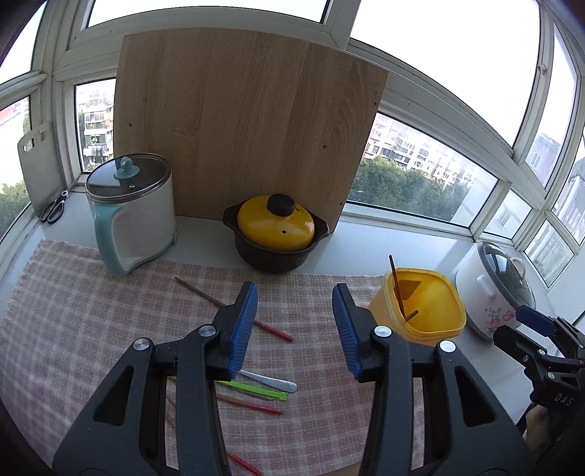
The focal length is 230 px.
how far away is the surface at 118,265 from the camera in this shot
Answer:
0.27 m.
As seen in the photo, which lies farther from the camera: the surface at 367,370 or the surface at 253,252?
Answer:
The surface at 253,252.
Please tell me the depth of the surface at 249,268 as seen from the camera.
Answer:
0.42 m.
In this picture, how far from the camera is the surface at 197,175?
Answer:
0.43 m.
